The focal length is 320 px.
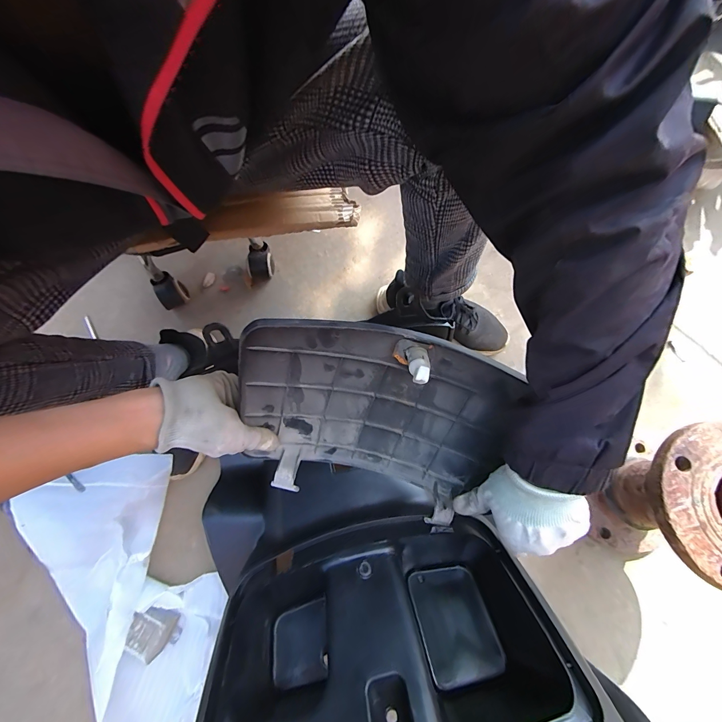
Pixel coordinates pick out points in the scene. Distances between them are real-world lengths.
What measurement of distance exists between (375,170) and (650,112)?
0.191 m

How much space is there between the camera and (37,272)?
27.9cm

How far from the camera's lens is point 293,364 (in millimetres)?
298

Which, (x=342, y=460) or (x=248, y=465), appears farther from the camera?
(x=248, y=465)

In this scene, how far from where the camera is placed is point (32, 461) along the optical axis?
8.38 inches

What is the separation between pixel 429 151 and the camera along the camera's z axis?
0.734 feet

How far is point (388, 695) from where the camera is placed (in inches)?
10.21

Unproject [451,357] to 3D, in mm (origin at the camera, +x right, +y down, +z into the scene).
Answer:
(85, -3, 300)

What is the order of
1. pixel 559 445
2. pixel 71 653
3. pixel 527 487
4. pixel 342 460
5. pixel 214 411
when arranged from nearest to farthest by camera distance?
1. pixel 559 445
2. pixel 527 487
3. pixel 214 411
4. pixel 342 460
5. pixel 71 653

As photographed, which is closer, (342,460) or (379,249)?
(342,460)

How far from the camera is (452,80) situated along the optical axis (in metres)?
0.162

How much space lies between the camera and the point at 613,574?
0.513m

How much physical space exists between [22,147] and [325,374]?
23.3 centimetres

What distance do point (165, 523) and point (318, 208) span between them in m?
0.540

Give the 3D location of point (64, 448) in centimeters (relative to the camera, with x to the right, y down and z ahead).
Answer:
(-20.6, 6.1, 22.4)

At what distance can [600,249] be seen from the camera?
16.1cm

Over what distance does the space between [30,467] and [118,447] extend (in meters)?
0.047

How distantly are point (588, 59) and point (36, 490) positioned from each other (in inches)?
28.45

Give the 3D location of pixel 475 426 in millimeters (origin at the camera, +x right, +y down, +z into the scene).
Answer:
(119, 68, 332)

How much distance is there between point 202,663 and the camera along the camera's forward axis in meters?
0.465

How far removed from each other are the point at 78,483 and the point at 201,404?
1.268ft

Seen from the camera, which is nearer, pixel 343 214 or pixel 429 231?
pixel 429 231

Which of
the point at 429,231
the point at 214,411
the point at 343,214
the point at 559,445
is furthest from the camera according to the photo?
the point at 343,214
